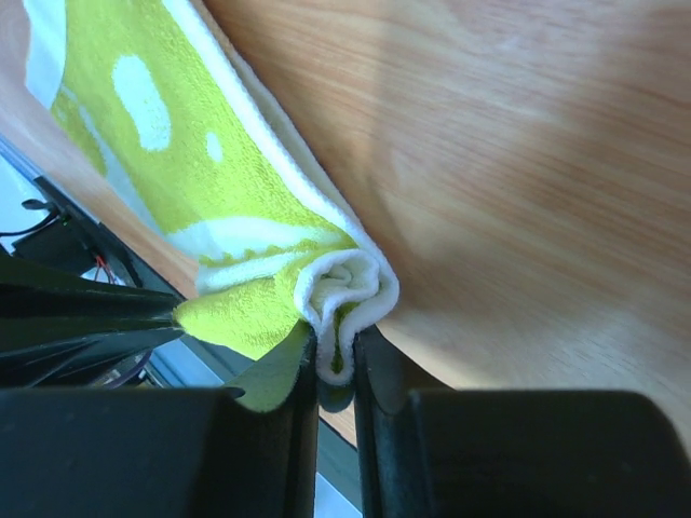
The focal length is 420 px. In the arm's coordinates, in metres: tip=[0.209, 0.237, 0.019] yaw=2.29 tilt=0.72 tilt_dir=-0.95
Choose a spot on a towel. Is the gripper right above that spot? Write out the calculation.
Towel: at (174, 119)
Where the gripper would land: (353, 299)
Error right in the image ≈ -0.064 m
Error up in the image ≈ 0.056 m
Image right, in the arm's axes = (cos(yaw), sin(yaw)) = (cos(2.29), sin(2.29)) = (-0.659, 0.752)
Image up, in the arm's axes = (-sin(yaw), cos(yaw)) = (-0.752, -0.659)
Move = error right × image right + error up × image up = -0.064 × (-0.659, 0.752) + 0.056 × (-0.752, -0.659) = (0.000, -0.085) m
Goal = tip + move = (0.209, 0.237) + (0.000, -0.085) = (0.209, 0.152) m
Distance to move = √(0.000² + (-0.085)²) = 0.085 m
Lined up (within 0.02 m)? 0.085 ≥ 0.02, so no
